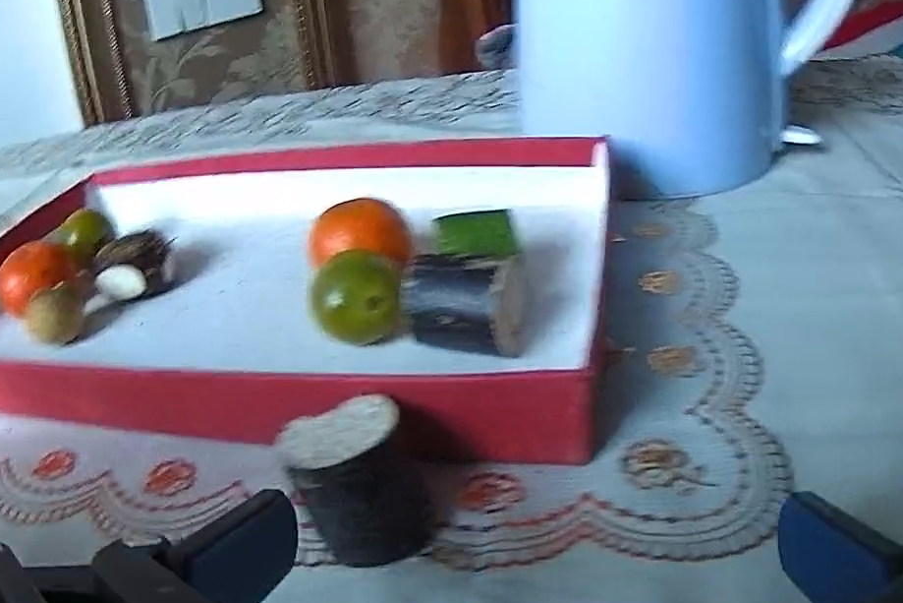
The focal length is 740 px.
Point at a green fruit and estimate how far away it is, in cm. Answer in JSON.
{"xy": [353, 297], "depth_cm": 25.2}
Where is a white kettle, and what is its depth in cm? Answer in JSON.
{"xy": [653, 35], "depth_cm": 34.8}
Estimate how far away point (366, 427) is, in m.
0.184
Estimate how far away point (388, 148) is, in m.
0.364
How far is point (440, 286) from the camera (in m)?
0.242
